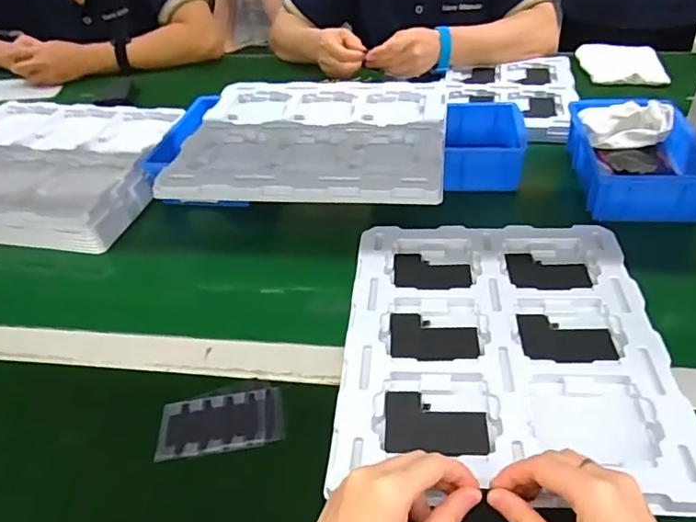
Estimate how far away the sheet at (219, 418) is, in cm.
43.9
